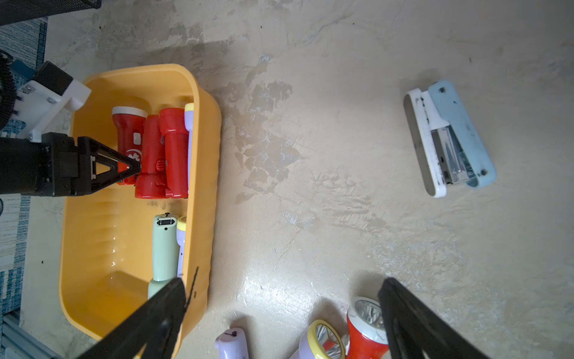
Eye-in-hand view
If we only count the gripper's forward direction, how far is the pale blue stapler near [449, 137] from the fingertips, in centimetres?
13.1 centimetres
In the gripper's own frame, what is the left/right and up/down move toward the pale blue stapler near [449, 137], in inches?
6.3 inches right and 1.3 inches up
